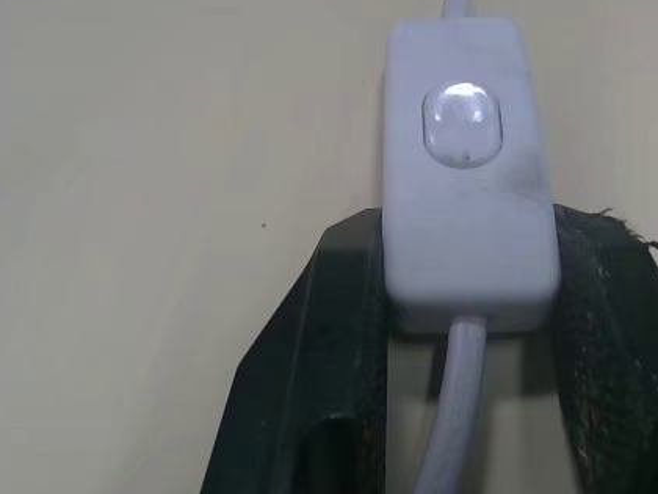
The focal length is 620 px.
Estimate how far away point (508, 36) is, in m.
0.10
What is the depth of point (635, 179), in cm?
10.7
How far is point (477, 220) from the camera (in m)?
0.08
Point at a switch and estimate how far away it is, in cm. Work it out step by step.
Position in the image: (467, 160)
Edges: (423, 128), (501, 123)
Span in the image = sqrt((501 - 423)^2 + (128 - 123)^2) = 78 px
Physical span ≈ 1.1 cm
Distance = focal length * physical span / span in the image = 620 * 1.1 / 78 = 8.7 cm
